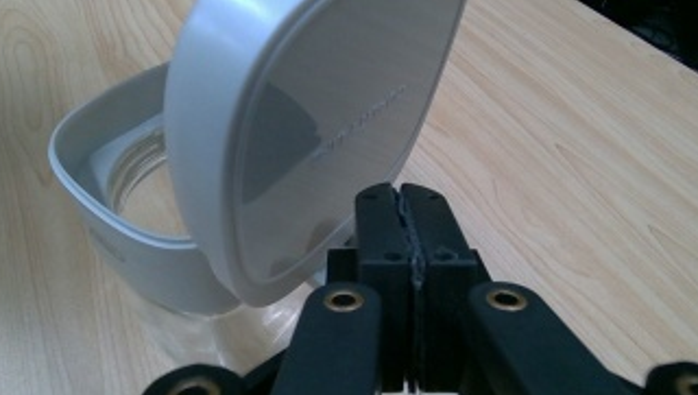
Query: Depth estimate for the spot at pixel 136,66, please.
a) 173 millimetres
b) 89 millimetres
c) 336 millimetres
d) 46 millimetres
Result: c
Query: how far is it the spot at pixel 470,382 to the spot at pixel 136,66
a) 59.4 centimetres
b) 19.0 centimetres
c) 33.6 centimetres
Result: c
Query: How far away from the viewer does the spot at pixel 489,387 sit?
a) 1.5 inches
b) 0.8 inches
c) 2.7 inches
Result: c
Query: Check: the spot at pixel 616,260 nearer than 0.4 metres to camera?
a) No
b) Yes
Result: b
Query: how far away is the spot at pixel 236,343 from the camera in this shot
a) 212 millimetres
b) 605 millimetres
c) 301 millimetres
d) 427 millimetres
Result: a
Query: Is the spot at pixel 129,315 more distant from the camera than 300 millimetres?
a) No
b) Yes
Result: a
